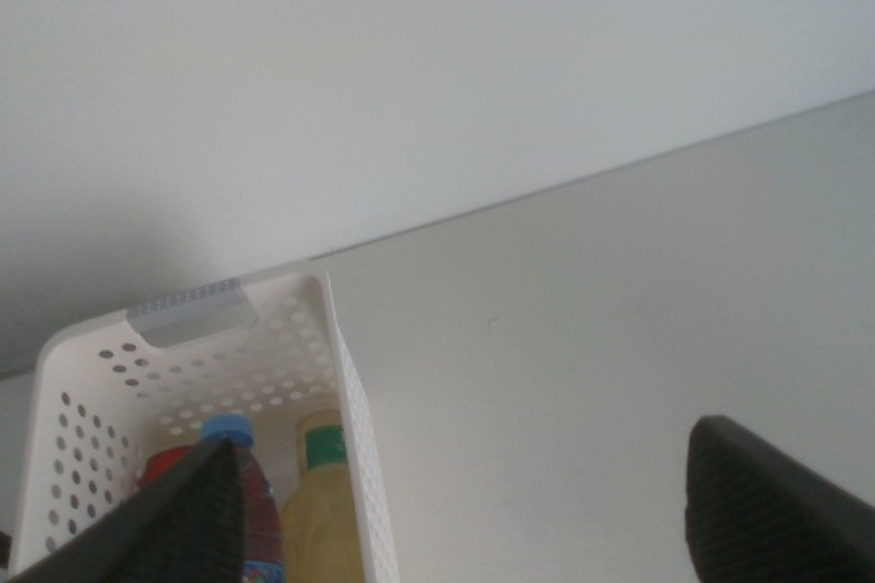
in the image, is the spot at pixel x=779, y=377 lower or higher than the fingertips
higher
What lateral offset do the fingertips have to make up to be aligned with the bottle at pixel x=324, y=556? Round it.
3 in left
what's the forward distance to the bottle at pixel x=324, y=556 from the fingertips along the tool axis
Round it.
9 in
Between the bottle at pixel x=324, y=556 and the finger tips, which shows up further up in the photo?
the finger tips
